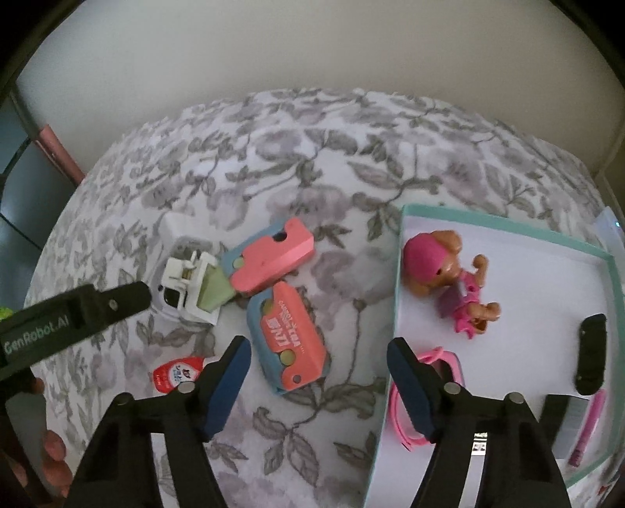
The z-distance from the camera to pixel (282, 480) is 12.3 centimetres.
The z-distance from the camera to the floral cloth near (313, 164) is 23.6 centimetres.
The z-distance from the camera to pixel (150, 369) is 16.9 centimetres.
